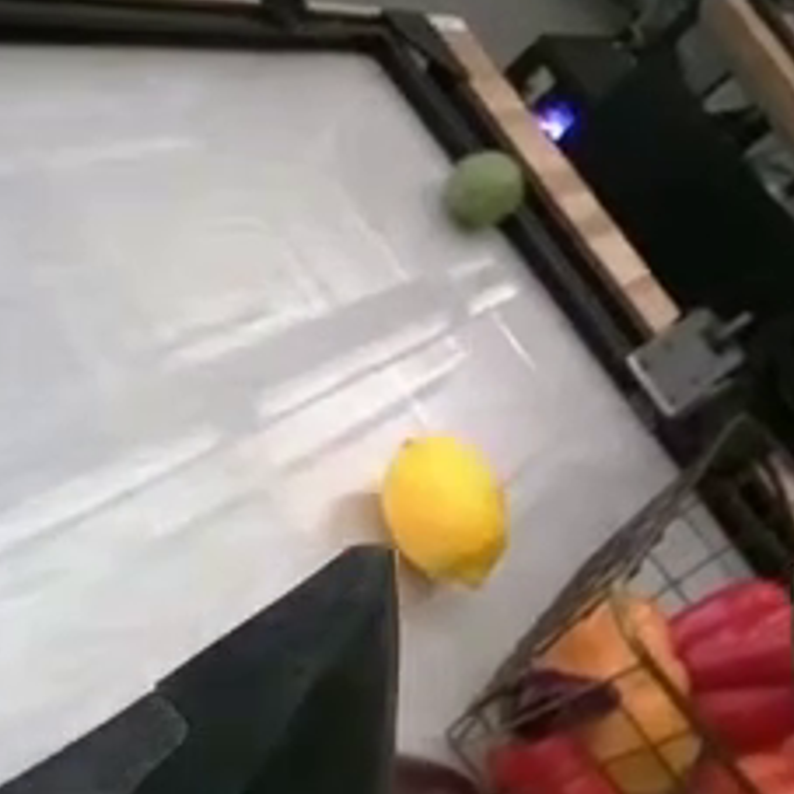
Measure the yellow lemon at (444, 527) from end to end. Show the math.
Actual size ≈ 6.7 cm
Edges: (444, 435), (444, 585)
Apparent size = 585 − 435 = 150 px
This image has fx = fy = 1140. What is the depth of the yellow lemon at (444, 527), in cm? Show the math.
Distance from the camera = focal length × actual size / apparent size = 1140 × 6.7 / 150 = 50.9 cm
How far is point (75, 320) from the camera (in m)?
0.457
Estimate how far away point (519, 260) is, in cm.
77.4
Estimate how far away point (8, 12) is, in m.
0.514
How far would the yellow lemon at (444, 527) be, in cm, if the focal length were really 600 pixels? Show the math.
Distance from the camera = focal length × actual size / apparent size = 600 × 6.7 / 150 = 26.8 cm
